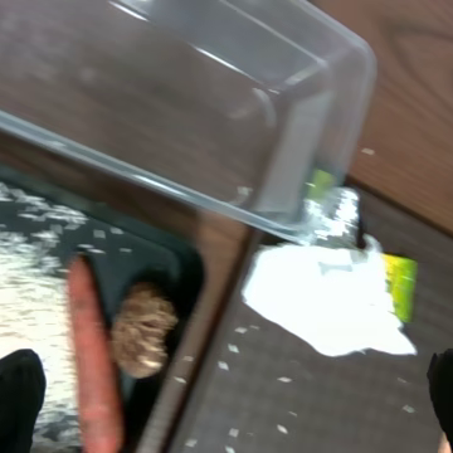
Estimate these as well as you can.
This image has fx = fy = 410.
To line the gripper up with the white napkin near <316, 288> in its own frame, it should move 5.9 centimeters right and 10.9 centimeters down.
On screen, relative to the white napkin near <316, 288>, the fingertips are lower.
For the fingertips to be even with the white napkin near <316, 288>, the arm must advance 19.1 centimeters.
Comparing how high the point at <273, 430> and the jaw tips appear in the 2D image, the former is lower.
